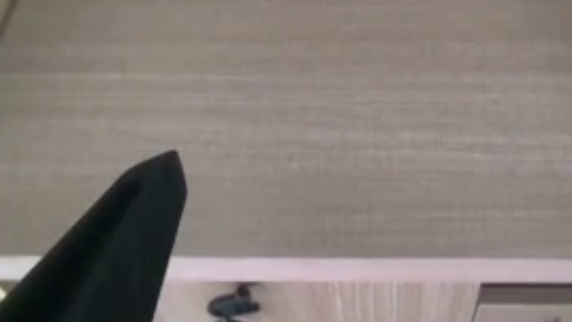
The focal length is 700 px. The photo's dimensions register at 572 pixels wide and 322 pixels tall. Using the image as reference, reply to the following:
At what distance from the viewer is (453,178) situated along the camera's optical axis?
0.403 meters

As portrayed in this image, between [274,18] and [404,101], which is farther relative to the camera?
[274,18]

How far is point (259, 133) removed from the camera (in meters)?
0.437

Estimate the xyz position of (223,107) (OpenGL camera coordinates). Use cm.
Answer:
(-3.7, 3.2, -45.2)

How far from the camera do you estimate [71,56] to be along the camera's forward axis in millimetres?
491

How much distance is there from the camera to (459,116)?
0.430 metres

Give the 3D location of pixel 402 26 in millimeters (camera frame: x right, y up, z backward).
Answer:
(80, 90, -481)

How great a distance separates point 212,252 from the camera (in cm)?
39.2

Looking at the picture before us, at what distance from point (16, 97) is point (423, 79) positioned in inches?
10.08

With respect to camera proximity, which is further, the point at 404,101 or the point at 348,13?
the point at 348,13

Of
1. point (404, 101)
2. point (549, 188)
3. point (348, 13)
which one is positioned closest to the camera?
point (549, 188)

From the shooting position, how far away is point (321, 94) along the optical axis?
0.450m

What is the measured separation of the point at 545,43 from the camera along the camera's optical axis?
1.508ft

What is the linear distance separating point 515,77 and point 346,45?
112 millimetres

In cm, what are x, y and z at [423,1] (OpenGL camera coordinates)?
(9.7, 11.0, -49.3)

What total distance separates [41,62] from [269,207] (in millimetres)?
193

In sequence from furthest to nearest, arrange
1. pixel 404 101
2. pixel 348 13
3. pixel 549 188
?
pixel 348 13 → pixel 404 101 → pixel 549 188

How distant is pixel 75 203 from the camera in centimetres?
42.2

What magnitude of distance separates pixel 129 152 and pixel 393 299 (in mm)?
188

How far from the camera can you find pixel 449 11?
48.5cm

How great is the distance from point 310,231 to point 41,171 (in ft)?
0.539

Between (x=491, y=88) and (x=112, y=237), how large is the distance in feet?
1.228
